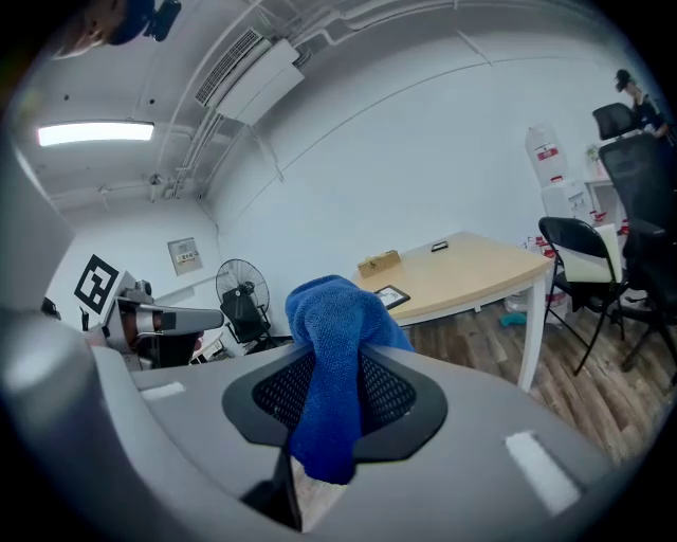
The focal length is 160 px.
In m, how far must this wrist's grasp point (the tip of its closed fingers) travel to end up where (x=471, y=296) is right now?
0.490

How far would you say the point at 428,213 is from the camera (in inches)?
47.75

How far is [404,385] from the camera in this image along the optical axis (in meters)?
0.057

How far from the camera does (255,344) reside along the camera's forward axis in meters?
2.213

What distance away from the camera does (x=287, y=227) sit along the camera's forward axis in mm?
1812

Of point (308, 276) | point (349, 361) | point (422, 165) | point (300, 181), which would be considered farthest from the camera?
point (308, 276)

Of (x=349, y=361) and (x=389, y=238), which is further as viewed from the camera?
(x=389, y=238)

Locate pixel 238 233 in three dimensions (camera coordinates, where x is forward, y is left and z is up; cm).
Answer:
(219.6, 154.1, 50.9)

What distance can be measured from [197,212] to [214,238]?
58.6cm

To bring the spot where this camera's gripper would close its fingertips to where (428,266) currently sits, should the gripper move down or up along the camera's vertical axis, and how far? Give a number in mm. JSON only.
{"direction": "up", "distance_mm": 55}

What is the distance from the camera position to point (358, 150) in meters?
1.293

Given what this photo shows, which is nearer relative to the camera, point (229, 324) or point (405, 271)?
point (405, 271)

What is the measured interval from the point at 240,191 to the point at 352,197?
1.710 metres

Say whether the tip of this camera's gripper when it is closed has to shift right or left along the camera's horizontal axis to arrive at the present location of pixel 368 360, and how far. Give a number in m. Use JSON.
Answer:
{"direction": "right", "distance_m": 0.024}

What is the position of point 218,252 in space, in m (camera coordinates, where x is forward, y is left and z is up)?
(2.450, 2.144, 0.250)

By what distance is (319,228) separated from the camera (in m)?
1.650

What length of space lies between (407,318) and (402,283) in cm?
25.4

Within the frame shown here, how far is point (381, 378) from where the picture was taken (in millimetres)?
72

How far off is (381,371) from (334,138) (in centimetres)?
183.3

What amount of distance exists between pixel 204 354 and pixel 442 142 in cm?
364.7

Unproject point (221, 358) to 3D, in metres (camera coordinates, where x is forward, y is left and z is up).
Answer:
(1.830, 1.706, -1.337)

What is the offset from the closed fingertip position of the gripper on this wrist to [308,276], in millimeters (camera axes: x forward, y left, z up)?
(1779, 359, -70)

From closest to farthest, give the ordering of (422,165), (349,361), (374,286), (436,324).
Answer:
(349,361) → (374,286) → (422,165) → (436,324)

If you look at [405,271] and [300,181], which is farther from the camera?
[300,181]

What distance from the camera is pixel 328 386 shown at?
8.7 cm

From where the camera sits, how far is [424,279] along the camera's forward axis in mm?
630

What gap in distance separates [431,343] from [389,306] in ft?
3.193
